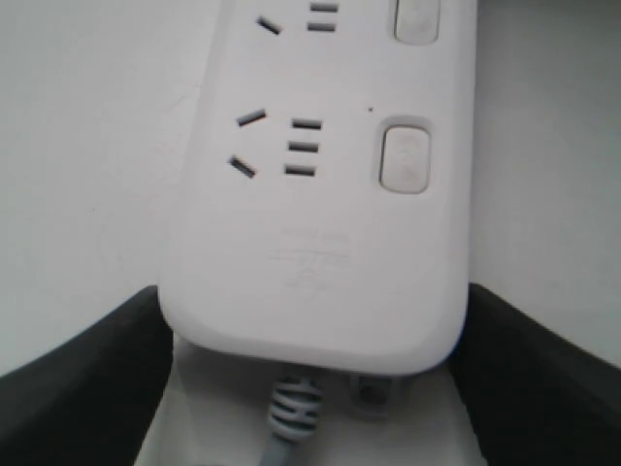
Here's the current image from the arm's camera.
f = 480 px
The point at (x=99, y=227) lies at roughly 0.144 meters from the camera.
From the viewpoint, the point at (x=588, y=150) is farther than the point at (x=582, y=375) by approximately 0.071 meters.
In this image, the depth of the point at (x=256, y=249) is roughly 0.100 meters.
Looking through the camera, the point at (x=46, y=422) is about 0.061 meters away.
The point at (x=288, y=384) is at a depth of 0.103 meters.
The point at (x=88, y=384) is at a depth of 0.072 meters.
